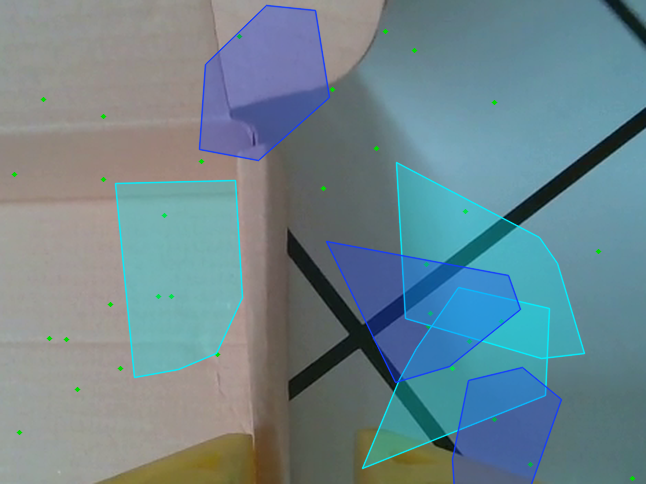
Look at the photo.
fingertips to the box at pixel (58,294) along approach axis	2.2 in.
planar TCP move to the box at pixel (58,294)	2.5 in left and 0.0 in up.
